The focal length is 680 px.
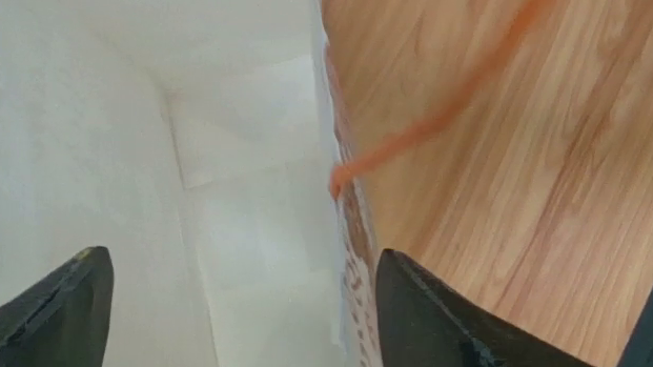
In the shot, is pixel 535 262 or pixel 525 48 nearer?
pixel 535 262

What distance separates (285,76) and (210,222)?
0.109m

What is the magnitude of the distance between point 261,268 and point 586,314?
0.193m

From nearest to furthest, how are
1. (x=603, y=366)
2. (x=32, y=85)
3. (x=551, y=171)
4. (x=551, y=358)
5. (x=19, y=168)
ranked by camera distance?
1. (x=551, y=358)
2. (x=19, y=168)
3. (x=32, y=85)
4. (x=603, y=366)
5. (x=551, y=171)

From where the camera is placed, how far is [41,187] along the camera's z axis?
251 mm

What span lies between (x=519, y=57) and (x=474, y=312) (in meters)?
0.363

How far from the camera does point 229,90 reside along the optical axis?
0.458 metres

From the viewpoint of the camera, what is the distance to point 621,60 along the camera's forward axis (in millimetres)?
433

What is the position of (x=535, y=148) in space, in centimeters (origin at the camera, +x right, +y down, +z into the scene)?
(12.5, -2.1, 43.1)

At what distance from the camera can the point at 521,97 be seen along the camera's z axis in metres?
0.440

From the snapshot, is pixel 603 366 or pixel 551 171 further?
pixel 551 171

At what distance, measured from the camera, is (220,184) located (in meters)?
0.453

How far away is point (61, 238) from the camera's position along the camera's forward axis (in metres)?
0.257

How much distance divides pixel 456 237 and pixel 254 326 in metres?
0.137

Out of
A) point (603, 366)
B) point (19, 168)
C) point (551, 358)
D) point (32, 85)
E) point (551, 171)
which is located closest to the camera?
point (551, 358)

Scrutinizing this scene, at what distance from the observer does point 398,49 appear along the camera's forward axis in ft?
1.514

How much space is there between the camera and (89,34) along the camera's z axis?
1.058ft

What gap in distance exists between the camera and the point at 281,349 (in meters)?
0.427

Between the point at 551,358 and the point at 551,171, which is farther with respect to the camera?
the point at 551,171

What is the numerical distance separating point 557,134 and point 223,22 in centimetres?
21.2

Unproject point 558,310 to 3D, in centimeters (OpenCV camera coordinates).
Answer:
(13.1, 7.3, 40.7)

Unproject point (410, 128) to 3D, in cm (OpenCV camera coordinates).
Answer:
(5.2, -3.5, 44.8)

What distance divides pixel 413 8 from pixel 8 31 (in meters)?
0.289
